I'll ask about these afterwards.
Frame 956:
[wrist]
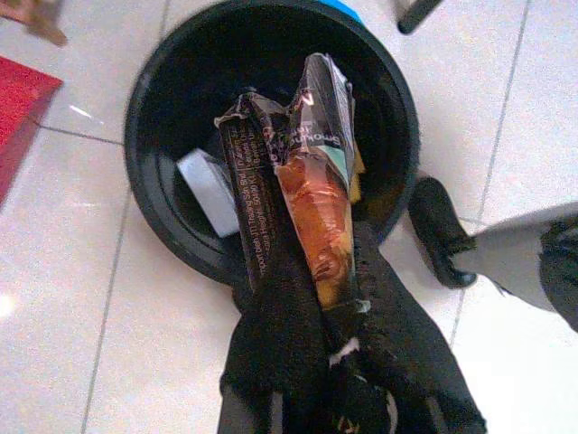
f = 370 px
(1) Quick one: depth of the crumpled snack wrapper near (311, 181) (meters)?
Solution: 0.072 m
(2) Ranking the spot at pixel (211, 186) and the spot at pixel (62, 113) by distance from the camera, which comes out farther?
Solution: The spot at pixel (62, 113)
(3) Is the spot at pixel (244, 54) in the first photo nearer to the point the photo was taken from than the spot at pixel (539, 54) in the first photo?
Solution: Yes
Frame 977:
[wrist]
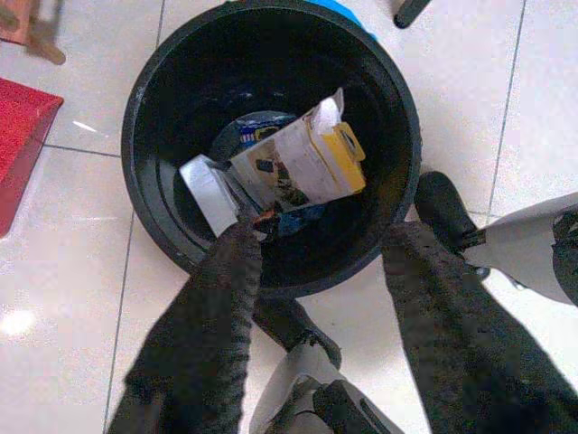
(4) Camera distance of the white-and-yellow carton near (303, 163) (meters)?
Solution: 0.406 m
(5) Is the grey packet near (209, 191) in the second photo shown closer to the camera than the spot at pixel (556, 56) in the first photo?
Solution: Yes
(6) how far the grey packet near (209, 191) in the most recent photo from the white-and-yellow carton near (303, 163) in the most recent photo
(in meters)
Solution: 0.109 m
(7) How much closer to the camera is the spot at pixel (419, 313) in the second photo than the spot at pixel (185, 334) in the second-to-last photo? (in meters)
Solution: 0.480 m
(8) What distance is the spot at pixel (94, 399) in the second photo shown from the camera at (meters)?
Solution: 0.549 m
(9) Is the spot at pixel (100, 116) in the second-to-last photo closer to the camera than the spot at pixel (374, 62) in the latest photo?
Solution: No
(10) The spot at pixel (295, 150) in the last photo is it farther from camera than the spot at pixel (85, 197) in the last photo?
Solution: No
